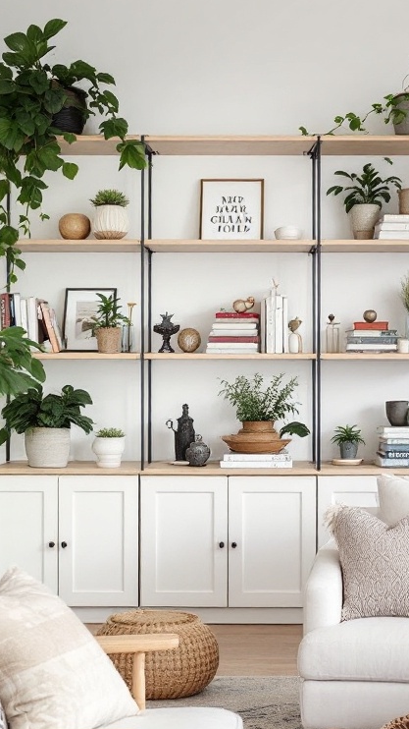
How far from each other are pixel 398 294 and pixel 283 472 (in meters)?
1.14

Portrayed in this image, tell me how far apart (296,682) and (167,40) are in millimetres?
3184

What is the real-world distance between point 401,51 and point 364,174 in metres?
0.67

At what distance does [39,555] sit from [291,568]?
1.17 meters

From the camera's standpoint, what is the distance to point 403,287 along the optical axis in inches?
209

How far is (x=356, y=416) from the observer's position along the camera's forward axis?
5371mm

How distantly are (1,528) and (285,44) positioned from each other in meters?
2.75

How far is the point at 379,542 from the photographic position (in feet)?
11.3

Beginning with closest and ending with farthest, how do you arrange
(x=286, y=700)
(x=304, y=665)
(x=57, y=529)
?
1. (x=304, y=665)
2. (x=286, y=700)
3. (x=57, y=529)

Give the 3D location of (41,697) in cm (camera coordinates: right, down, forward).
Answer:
(-35, 71, 230)

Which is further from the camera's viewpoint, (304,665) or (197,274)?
(197,274)

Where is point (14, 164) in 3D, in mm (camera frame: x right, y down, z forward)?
(-888, -932, 5014)

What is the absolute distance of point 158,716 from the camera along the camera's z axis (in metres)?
2.57

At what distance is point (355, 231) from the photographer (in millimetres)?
5220

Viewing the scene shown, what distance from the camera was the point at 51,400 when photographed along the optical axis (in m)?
5.00

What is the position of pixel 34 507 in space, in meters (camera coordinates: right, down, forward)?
(-0.78, 0.66, 4.95)

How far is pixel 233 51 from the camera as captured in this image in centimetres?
539

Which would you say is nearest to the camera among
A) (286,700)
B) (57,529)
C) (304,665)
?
(304,665)

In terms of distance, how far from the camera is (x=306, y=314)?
5385 mm

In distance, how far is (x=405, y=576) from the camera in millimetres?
3376

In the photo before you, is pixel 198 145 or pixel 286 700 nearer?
pixel 286 700

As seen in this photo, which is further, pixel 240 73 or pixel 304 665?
pixel 240 73

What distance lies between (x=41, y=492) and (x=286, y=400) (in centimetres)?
131
